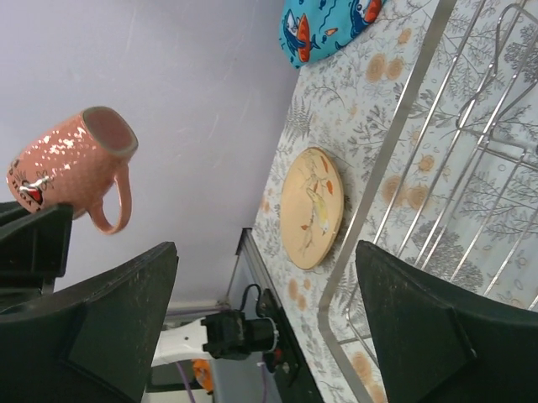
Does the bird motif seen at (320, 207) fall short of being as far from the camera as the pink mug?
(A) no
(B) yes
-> (A)
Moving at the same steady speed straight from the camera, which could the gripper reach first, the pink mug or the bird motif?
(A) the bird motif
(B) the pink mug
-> (B)
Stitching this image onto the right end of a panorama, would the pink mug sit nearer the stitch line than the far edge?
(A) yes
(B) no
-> (A)
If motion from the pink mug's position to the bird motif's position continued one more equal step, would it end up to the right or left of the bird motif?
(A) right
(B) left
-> (A)
